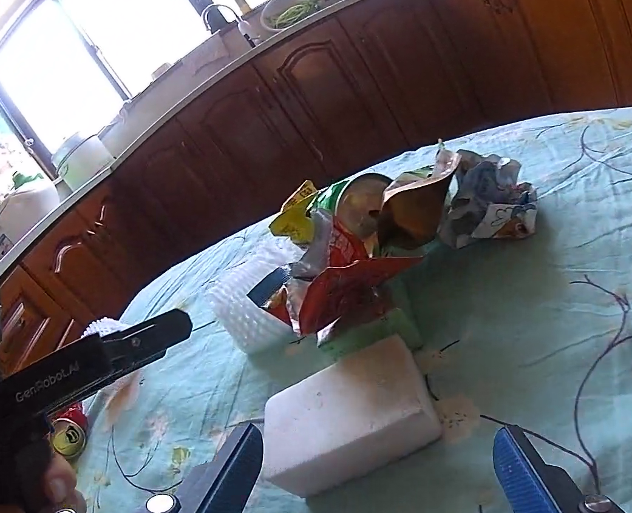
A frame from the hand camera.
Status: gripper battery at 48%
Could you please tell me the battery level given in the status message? 48%
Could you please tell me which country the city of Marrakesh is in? Morocco
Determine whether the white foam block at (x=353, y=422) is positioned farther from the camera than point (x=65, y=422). no
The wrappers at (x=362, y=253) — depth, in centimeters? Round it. approximately 19 cm
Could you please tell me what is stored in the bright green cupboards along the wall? The cupboards along the wall are actually brown, and their doors are closed, so their contents can't be seen.
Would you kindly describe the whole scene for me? A pile of crumpled packaging, an open can and a white block sits on a table covered with a light blue-green cloth with a branch and flower pattern. Gripper jaws reach in from the bottom edge, and a hand holds a black device at the left. Behind the table are brown wooden cupboards beneath a counter and a bright window.
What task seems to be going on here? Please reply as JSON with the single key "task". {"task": "picking up or sorting waste items from a table"}
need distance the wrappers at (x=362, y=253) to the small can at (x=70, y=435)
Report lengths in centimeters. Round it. approximately 42 cm
